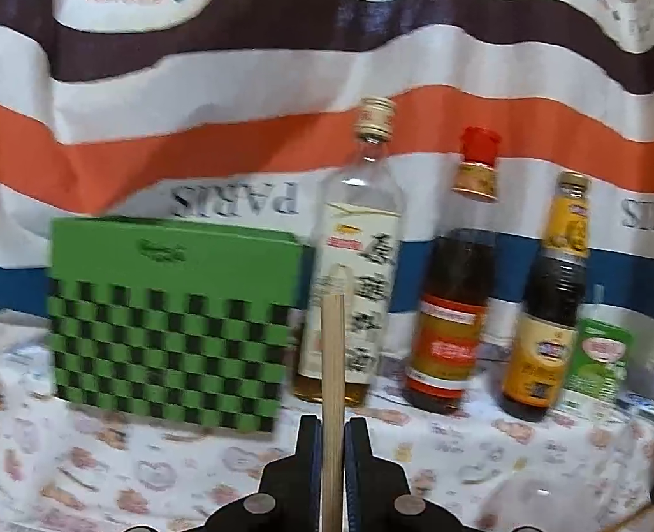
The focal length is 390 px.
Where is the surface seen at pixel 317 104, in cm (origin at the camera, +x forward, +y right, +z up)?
(36.2, -0.9, 15.8)

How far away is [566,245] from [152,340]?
351 millimetres

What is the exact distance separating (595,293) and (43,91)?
59.0cm

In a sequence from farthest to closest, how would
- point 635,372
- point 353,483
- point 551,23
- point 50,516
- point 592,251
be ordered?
1. point 635,372
2. point 592,251
3. point 551,23
4. point 50,516
5. point 353,483

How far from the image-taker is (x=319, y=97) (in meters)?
0.358

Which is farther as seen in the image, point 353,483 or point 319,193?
point 319,193

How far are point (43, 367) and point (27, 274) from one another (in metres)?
0.084

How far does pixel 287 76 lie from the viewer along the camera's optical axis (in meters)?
0.321

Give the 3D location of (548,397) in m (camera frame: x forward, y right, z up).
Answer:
(0.320, 0.216, -0.120)

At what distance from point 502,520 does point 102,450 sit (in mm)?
353

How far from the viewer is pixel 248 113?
32.0 centimetres

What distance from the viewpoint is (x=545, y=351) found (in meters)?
0.317

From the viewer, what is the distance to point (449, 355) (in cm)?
31.6

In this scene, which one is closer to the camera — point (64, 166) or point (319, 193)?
point (64, 166)

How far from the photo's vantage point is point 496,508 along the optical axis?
0.312 m

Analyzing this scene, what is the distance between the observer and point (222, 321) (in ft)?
0.781

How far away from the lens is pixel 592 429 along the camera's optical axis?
319mm

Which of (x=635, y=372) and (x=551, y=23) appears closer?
(x=551, y=23)

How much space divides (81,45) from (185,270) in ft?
0.881

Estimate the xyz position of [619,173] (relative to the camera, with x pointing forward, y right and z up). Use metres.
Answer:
(0.354, 0.335, 0.122)

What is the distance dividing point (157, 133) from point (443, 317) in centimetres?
28.2

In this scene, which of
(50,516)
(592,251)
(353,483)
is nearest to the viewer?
(353,483)

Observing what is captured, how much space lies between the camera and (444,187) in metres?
0.332
